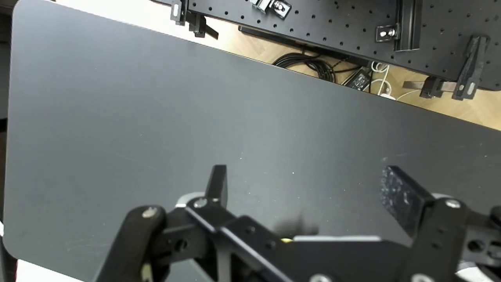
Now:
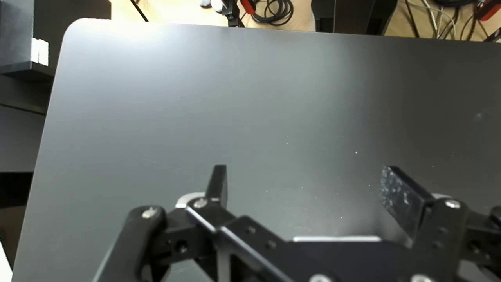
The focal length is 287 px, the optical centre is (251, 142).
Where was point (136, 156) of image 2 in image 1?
[107, 150]
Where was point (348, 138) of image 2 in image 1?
[288, 161]
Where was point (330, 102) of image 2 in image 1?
[278, 130]
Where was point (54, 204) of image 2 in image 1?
[31, 180]
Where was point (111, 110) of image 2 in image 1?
[77, 104]
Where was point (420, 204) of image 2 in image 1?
on the gripper
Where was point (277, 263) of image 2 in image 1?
on the gripper
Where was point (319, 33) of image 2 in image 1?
[278, 67]
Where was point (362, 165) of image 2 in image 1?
[295, 182]
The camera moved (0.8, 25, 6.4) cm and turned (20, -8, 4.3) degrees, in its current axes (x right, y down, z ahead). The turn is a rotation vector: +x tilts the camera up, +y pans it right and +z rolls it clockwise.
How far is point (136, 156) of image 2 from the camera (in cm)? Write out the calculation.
Match in image 1: (107, 150)
Lens distortion: small
Without the rotation = (107, 150) rotated by (-20, 8, -4.3) degrees = (150, 262)
Disparity in y = 262 - 156 = 106 px
Pixels from centre = 262 - 142 = 120 px
Depth = (focal length * move down - pixels from centre * move ahead) / disparity = (287 * 25 - 120 * 6.4) / 106 = (7175 - 768) / 106 = 6407 / 106 = 60.4 cm
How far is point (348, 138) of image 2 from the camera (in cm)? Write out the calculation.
Match in image 1: (288, 161)
Lens distortion: small
Without the rotation = (288, 161) rotated by (-20, 8, -4.3) degrees = (341, 266)
Disparity in y = 266 - 138 = 128 px
Pixels from centre = 266 - 142 = 124 px
Depth = (focal length * move down - pixels from centre * move ahead) / disparity = (287 * 25 - 124 * 6.4) / 128 = (7175 - 793.6) / 128 = 6381.4 / 128 = 49.9 cm
